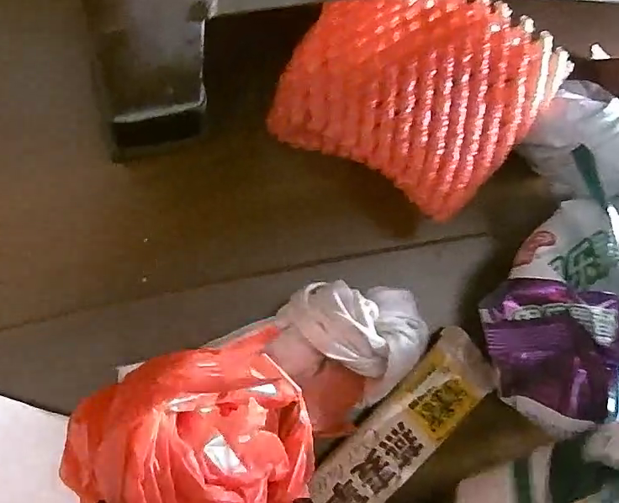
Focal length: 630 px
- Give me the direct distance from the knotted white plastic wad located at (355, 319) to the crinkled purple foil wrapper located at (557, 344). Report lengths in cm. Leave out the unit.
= 6.7
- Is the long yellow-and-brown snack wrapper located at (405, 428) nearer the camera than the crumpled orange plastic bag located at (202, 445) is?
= No
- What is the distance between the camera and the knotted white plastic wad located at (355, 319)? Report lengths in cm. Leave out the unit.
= 17.6
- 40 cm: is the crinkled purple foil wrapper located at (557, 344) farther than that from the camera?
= No
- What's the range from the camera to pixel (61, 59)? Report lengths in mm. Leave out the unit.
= 207
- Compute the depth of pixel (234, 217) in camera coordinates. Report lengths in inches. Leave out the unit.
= 8.1
